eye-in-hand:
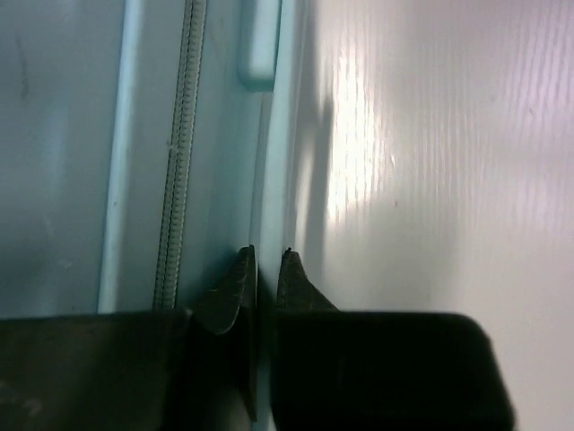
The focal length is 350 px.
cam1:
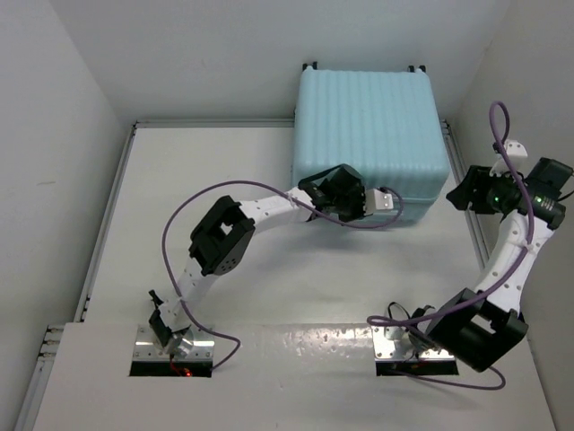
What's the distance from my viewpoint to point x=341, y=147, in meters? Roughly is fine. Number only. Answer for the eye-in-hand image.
0.20
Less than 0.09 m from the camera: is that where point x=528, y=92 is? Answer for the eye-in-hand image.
No
